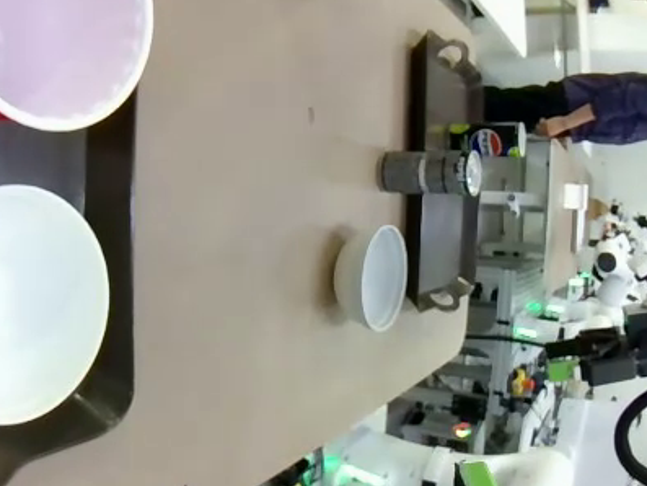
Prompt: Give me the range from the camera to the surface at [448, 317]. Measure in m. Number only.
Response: 0.99

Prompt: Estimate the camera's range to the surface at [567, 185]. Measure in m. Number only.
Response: 2.38

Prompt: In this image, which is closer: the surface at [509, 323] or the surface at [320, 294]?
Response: surface at [320, 294]

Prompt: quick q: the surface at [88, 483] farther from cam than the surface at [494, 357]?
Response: No

